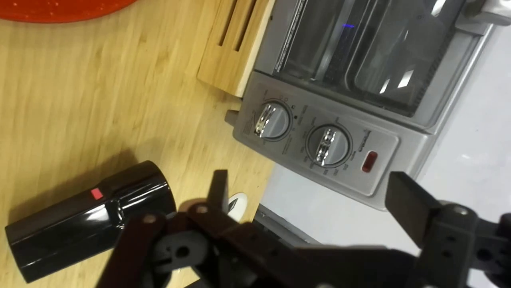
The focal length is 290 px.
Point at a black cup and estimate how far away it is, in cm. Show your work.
Position in the image: (92, 217)
Edges: (77, 194), (105, 251)
Apparent size = √((105 − 77)² + (251 − 194)²) = 64 px
Real size ≈ 6.1 cm
Distance from the camera = focal length × real size / apparent size = 290 × 6.1 / 64 = 27.6 cm
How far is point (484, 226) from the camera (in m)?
0.115
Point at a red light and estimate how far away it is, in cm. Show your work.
Position in the image: (370, 161)
Edges: (364, 172), (374, 151)
Apparent size = √((374 − 364)² + (172 − 151)²) = 23 px
Real size ≈ 2.1 cm
Distance from the camera = focal length × real size / apparent size = 290 × 2.1 / 23 = 26.5 cm
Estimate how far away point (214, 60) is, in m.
0.334
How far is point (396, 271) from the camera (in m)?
0.086
